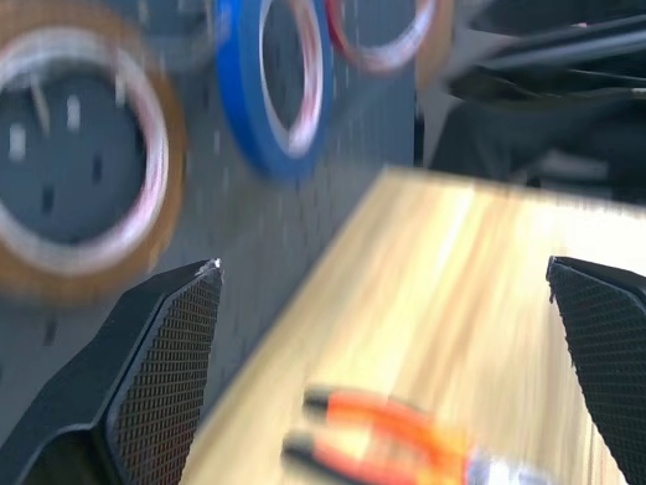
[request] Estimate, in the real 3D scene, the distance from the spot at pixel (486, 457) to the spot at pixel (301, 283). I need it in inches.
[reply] Just about 7.8 inches.
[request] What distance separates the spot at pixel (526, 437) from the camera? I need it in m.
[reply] 0.290 meters.
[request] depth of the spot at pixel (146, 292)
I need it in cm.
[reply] 8.1 centimeters or so.
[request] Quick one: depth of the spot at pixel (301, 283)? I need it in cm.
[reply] Roughly 41.4 centimeters from the viewpoint.
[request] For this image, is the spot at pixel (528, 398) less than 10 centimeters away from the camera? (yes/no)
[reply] no
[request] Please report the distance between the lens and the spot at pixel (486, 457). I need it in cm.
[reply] Around 27.8 centimeters.
